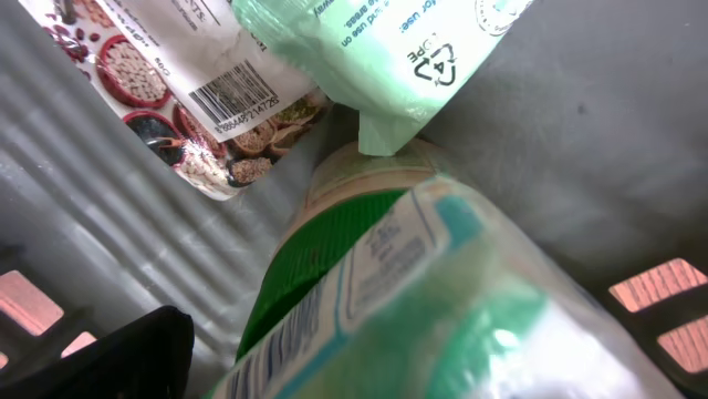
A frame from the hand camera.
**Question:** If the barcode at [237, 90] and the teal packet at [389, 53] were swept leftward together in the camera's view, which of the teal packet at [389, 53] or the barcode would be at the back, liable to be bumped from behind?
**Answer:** the teal packet

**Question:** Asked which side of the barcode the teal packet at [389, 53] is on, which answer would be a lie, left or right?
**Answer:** left

